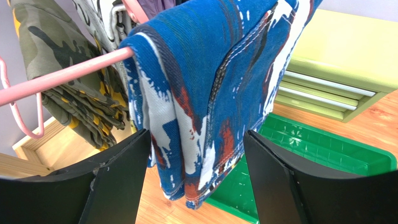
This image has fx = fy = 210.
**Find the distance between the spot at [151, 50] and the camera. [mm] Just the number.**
88

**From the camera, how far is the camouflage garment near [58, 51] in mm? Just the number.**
280

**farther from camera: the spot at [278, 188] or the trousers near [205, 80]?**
trousers near [205, 80]

